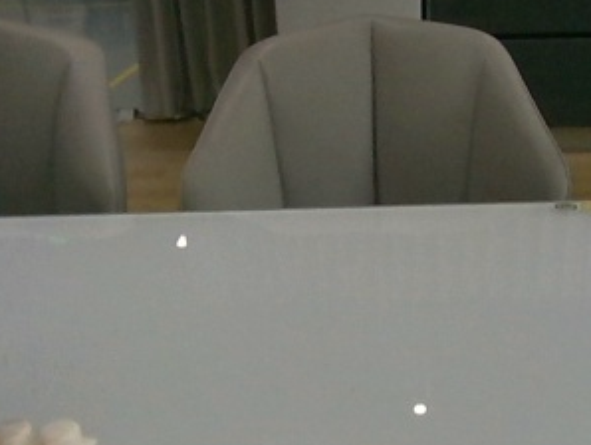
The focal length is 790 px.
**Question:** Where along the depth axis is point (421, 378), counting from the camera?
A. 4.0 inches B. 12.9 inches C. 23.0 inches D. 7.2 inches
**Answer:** C

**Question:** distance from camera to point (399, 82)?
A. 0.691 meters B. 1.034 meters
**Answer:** B

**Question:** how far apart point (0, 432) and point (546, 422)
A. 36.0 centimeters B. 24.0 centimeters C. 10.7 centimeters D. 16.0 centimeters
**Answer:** A

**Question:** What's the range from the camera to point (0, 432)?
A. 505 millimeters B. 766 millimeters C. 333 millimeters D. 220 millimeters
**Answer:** A

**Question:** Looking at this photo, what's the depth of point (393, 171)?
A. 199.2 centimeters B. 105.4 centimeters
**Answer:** B

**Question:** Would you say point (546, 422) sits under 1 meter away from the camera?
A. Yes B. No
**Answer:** A

